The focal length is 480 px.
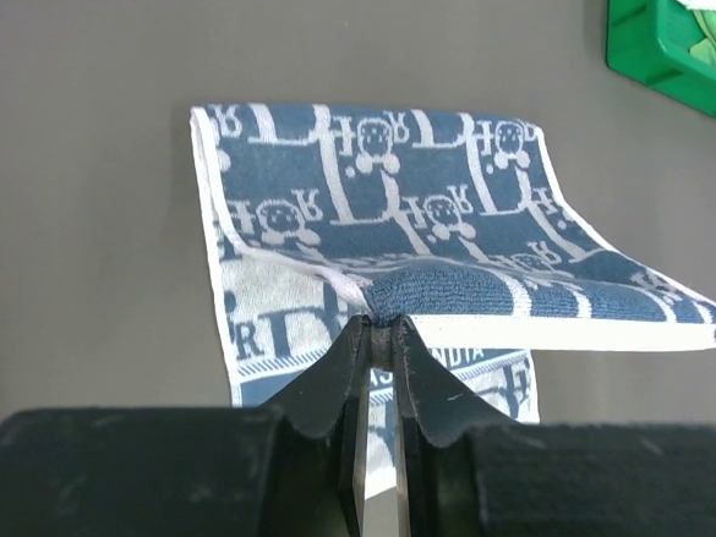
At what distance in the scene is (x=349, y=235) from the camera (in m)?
0.303

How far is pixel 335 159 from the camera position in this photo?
0.314 m

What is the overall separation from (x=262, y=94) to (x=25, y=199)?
14.2 centimetres

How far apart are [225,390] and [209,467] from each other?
268 millimetres

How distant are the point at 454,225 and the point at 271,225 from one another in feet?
0.412

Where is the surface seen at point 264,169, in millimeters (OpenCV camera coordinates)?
(-57, -61, 294)

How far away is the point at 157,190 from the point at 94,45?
82 mm

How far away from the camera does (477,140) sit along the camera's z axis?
357 millimetres

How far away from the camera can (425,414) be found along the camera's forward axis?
0.247 feet

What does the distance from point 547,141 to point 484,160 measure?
9.0 centimetres

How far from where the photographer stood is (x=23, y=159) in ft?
0.805

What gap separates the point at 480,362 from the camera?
1.195ft

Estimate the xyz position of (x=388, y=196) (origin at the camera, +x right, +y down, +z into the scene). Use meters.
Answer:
(0.021, -0.049, 0.325)

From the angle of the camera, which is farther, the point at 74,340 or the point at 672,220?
the point at 672,220

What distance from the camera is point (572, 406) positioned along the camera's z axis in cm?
41.2

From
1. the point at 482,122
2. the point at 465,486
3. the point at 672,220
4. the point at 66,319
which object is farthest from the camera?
the point at 672,220

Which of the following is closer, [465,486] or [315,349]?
[465,486]

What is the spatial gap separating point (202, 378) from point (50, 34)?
0.200m

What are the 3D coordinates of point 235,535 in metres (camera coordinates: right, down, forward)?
(-0.009, 0.020, 0.036)

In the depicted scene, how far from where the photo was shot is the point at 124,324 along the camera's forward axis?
263 millimetres

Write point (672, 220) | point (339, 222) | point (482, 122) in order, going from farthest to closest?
point (672, 220) > point (482, 122) > point (339, 222)

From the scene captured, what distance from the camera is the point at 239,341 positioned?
0.946 feet

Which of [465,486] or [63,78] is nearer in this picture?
[465,486]
